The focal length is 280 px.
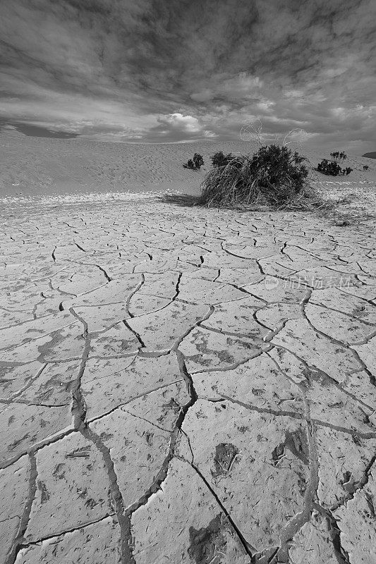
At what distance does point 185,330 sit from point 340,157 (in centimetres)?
2431

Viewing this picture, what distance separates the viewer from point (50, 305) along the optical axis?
215cm

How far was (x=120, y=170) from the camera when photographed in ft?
39.0

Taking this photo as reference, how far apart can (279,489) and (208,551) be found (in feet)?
0.99

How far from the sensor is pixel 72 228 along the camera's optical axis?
4500 millimetres

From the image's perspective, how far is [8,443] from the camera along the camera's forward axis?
1.13 metres

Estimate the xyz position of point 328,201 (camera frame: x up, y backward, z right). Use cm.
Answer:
(181, -643, 317)

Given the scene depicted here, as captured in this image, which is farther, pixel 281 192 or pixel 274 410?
pixel 281 192

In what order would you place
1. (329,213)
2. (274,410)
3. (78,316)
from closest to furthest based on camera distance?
(274,410)
(78,316)
(329,213)

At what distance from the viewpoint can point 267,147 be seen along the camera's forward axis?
6.15m

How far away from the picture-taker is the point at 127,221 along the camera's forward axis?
4.95 metres

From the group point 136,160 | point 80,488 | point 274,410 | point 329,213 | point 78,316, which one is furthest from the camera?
point 136,160

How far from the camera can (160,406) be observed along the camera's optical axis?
128 centimetres

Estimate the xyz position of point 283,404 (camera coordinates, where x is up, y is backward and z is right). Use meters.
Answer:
(-0.55, -1.28, 0.43)

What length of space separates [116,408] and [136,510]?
0.43 meters

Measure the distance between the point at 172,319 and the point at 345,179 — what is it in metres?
15.8

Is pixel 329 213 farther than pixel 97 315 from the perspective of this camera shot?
Yes

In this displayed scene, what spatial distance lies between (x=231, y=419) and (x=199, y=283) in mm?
1407

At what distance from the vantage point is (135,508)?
0.91 metres

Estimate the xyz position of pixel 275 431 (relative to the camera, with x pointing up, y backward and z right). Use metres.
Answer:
(-0.61, -1.16, 0.36)

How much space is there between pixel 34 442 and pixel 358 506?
1.18 metres

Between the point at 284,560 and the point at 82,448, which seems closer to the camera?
the point at 284,560

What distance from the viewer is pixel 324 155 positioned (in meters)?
24.5
